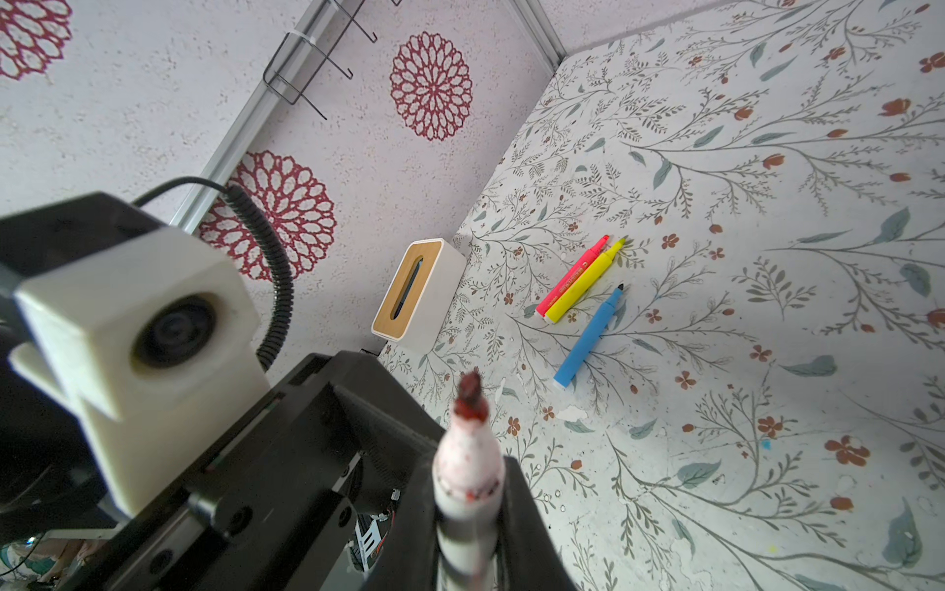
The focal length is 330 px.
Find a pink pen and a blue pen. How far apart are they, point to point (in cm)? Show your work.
Pink pen: at (598, 247), depth ≈ 38.9 cm
Blue pen: at (585, 343), depth ≈ 34.3 cm
Offset in the image plane ≈ 10.3 cm
Depth offset = 38.9 − 34.3 = 4.6 cm
Distance = √(offset in the image plane² + depth offset²) = √(10.3² + 4.6²) = 11.3 cm
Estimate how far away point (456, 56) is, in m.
0.634
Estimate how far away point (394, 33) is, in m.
0.571
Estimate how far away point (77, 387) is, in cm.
7.4
